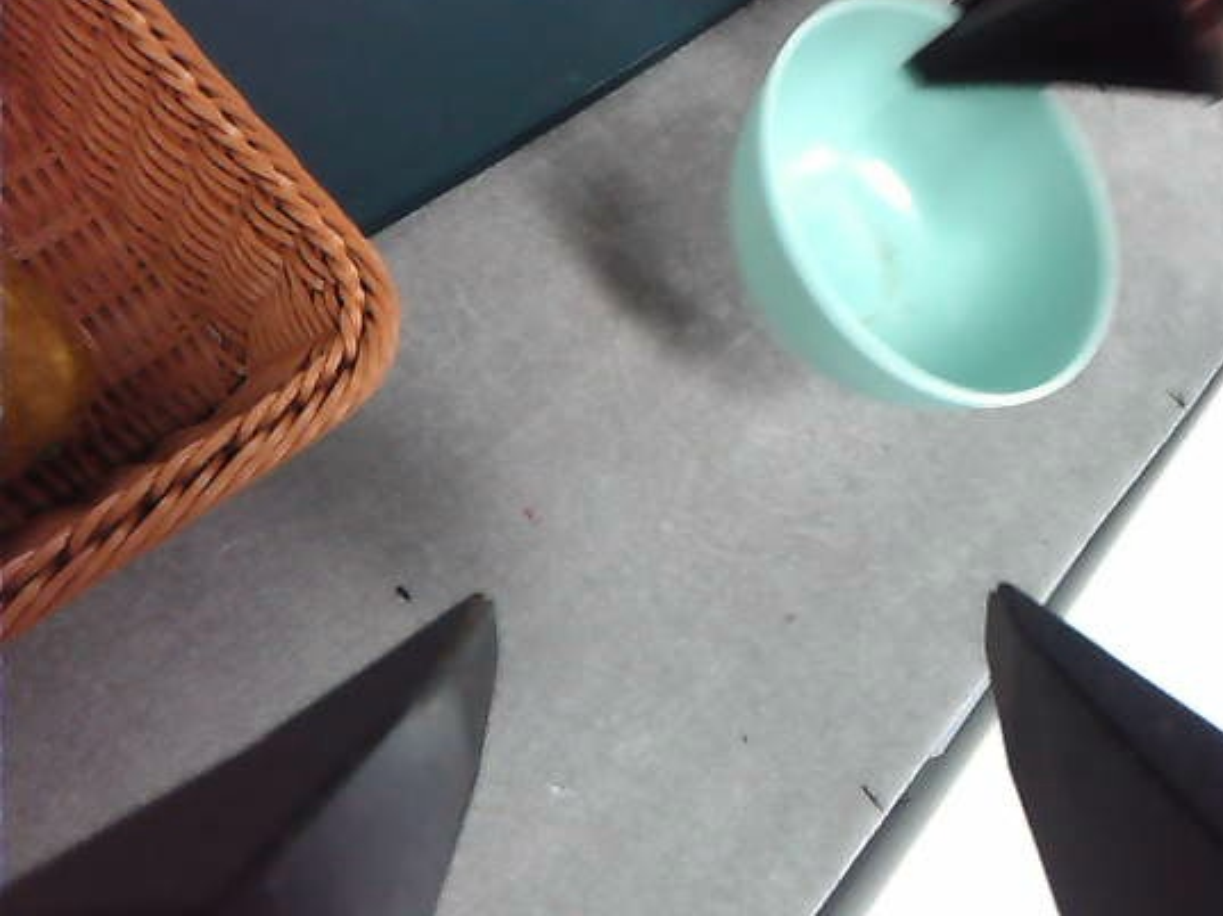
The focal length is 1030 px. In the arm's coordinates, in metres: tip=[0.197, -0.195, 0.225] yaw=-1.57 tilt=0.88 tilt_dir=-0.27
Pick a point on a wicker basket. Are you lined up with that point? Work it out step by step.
Wicker basket: pixel (231, 299)
Where the gripper would land if lowered straight down: (537, 793)
Error right in the image ~ -0.101 m
Error up in the image ~ 0.124 m
Image right, in the arm's axes = (cos(yaw), sin(yaw)) = (cos(-1.57), sin(-1.57)) = (0.001, -1.000)
Image up, in the arm's axes = (-sin(yaw), cos(yaw)) = (1.000, 0.001)
Move = error right * image right + error up * image up = -0.101 * (0.001, -1.000) + 0.124 * (1.000, 0.001) = (0.124, 0.101) m
Target = tip + move = (0.197, -0.195) + (0.124, 0.101) = (0.321, -0.094) m
Distance to move = sqrt(0.124**2 + 0.101**2) = 0.160 m
Lined up (within 0.02 m)? 0.160 >= 0.02, so no
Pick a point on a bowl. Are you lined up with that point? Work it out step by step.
Bowl: pixel (928, 244)
Where the gripper would land if lowered straight down: (537, 793)
Error right in the image ~ 0.113 m
Error up in the image ~ 0.174 m
Image right, in the arm's axes = (cos(yaw), sin(yaw)) = (cos(-1.57), sin(-1.57)) = (0.001, -1.000)
Image up, in the arm's axes = (-sin(yaw), cos(yaw)) = (1.000, 0.001)
Move = error right * image right + error up * image up = 0.113 * (0.001, -1.000) + 0.174 * (1.000, 0.001) = (0.174, -0.113) m
Target = tip + move = (0.197, -0.195) + (0.174, -0.113) = (0.371, -0.308) m
Distance to move = sqrt(0.174**2 + (-0.113)**2) = 0.207 m
Lined up (within 0.02 m)? 0.207 >= 0.02, so no
